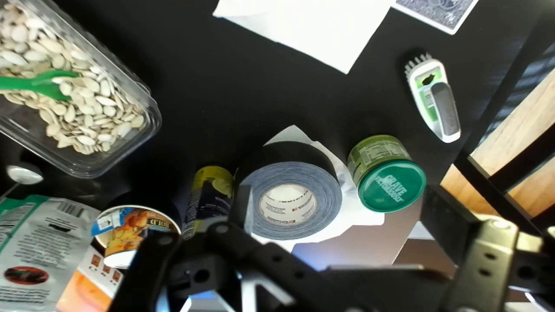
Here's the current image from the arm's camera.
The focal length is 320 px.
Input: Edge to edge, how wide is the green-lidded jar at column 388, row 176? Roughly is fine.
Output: 0.08 meters
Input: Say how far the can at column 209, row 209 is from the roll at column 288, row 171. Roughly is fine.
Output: 0.11 meters
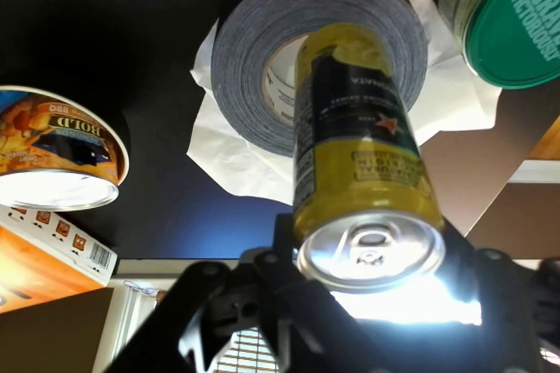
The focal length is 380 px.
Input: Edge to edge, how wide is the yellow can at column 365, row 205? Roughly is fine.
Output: 0.05 meters
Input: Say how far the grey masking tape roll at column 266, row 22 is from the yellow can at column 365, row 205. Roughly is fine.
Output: 0.16 meters
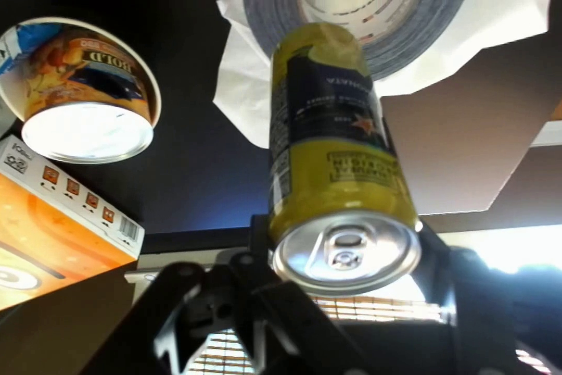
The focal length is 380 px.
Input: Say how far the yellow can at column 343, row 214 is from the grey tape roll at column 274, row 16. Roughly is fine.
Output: 0.19 meters
